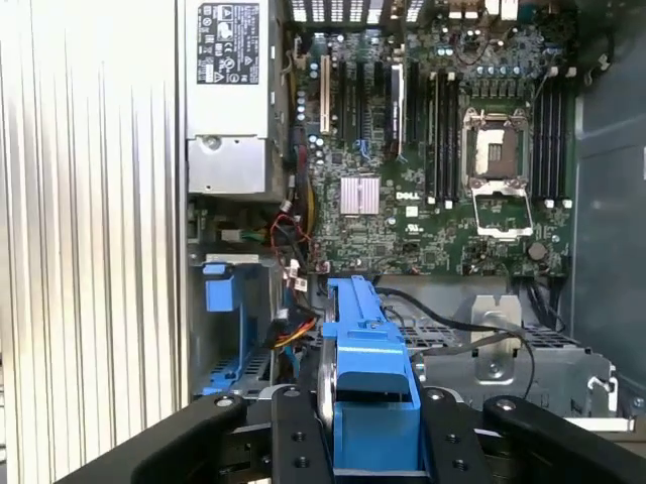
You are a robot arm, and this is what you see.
What's the distance to pixel x=472, y=289 from the camera position in centimeters? Answer in JSON. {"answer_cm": 47.3}
i need the depth for pixel x=383, y=57
(Unit: centimeters) Answer in JSON. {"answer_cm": 45.3}
How far into the scene is pixel x=215, y=459, counting from the camera in centimeters? Answer in JSON. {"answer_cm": 9.2}
which is deeper pixel x=505, y=460 or pixel x=545, y=285
Answer in JSON. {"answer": "pixel x=545, y=285"}
how far away is pixel x=189, y=425 from the camera in this shot
(Unit: centimeters) Answer in JSON. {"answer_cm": 8.8}
Checking: how far is pixel x=590, y=441 from my camera right now in centimeters? Answer in JSON. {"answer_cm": 8.6}
